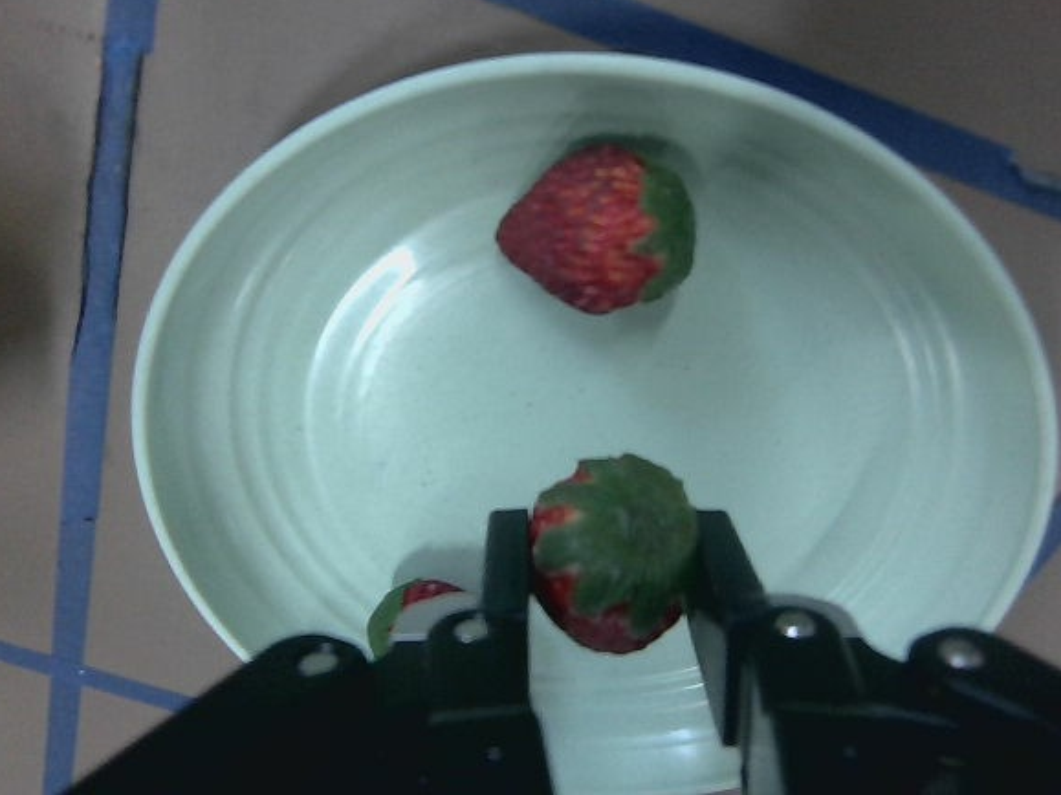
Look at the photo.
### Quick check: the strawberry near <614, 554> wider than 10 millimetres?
yes

